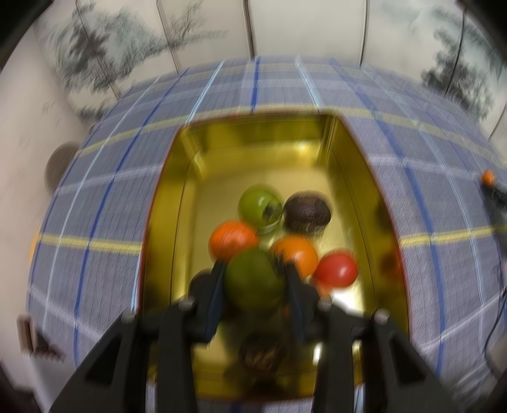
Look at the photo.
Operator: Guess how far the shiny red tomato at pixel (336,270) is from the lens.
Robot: It's roughly 5 inches from the lens.
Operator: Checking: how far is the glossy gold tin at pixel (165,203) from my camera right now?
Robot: Depth: 6 inches.
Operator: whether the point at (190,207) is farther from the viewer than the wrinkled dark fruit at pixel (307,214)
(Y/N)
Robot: Y
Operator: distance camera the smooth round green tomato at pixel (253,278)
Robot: It's about 4 inches away.
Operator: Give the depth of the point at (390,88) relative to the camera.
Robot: The point at (390,88) sits about 12 inches away.
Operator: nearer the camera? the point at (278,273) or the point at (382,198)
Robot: The nearer one is the point at (278,273).
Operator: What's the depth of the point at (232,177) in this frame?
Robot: Maybe 8 inches.
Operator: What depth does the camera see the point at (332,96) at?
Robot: 11 inches, roughly.
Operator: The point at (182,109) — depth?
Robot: I'd say 12 inches.
